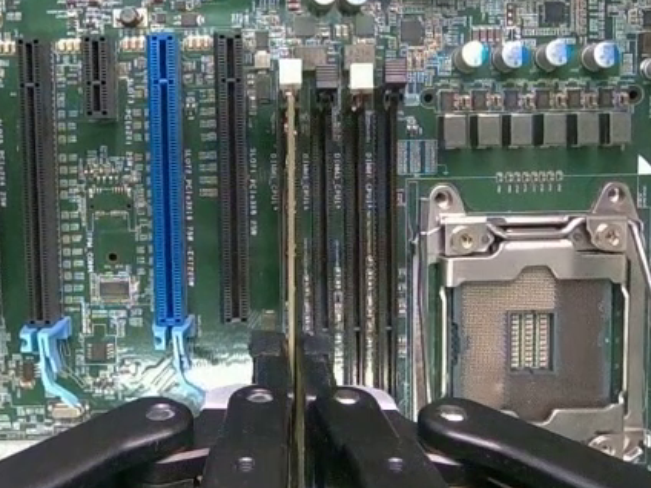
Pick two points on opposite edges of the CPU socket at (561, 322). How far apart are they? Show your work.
Physical size ≈ 7.3 cm
Opposite edges: (423, 324), (647, 322)
Size in the image = √((647 − 423)² + (324 − 322)²) = 224 px
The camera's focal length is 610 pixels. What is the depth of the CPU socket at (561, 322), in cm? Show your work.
Depth = focal length × physical size ÷ size in the image = 610 × 7.3 ÷ 224 = 19.9 cm
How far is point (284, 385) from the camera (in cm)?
11.9
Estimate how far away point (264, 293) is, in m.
0.20
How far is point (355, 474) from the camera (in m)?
0.09
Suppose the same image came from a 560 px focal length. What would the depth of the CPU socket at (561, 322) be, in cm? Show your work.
Depth = focal length × physical size ÷ size in the image = 560 × 7.3 ÷ 224 = 18.2 cm
